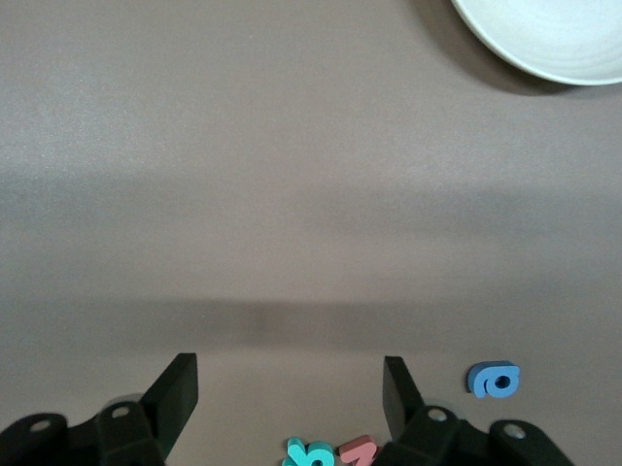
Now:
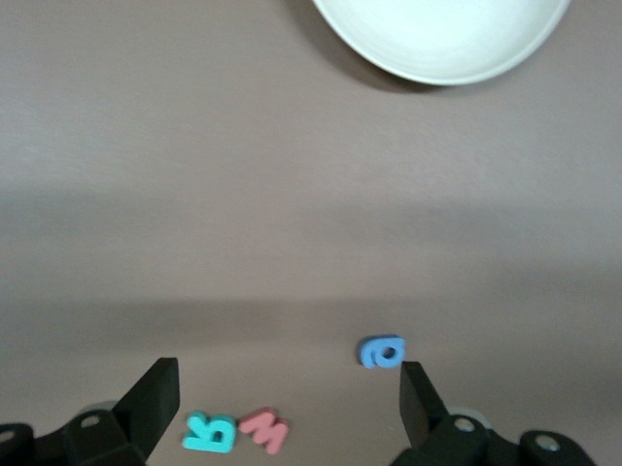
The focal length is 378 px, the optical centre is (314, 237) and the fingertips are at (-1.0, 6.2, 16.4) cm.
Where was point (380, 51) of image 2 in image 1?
[512, 47]
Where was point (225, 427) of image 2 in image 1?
[325, 456]
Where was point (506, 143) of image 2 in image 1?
out of view
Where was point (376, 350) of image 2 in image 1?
[487, 378]
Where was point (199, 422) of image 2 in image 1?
[300, 451]
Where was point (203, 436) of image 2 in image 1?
[302, 465]
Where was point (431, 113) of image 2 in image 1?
[561, 116]
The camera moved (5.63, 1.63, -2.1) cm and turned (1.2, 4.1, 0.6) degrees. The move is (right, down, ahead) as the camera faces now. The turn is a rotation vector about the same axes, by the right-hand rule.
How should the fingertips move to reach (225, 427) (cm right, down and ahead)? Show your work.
Match in image 1: (325, 456)
Lens distortion: small
With the camera's turn undone = (325, 456) rotated by (-1.2, -4.1, -0.6) degrees = (300, 467)
Shift in x = 300 - 225 = 75 px
Pixels from centre = 300 - 314 = -14 px
Depth = (focal length * move right - pixels from centre * move ahead) / shift = (378 * 5.63 - (-14) * (-2.1)) / 75 = (2128.14 - 29.4) / 75 = 2098.74 / 75 = 28.0 cm
Right of the camera ≈ -6.6 cm
Down from the camera ≈ 14.3 cm
From the fingertips = (right, down, depth) - fingertips = (-6.6, 14.3, 28.0) - (-1.0, 6.2, 16.4) = (-5.6, 8.1, 11.6) cm
Between the fingers? no
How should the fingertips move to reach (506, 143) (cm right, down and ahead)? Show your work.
Match in image 1: out of view, so can't triangulate
Depth ≈ 28.9 cm
Right of the camera ≈ 14.9 cm
Down from the camera ≈ -7.3 cm
From the fingertips = (right, down, depth) - fingertips = (14.9, -7.3, 28.9) - (-1.0, 6.2, 16.4) = (15.9, -13.5, 12.5) cm
Between the fingers? no
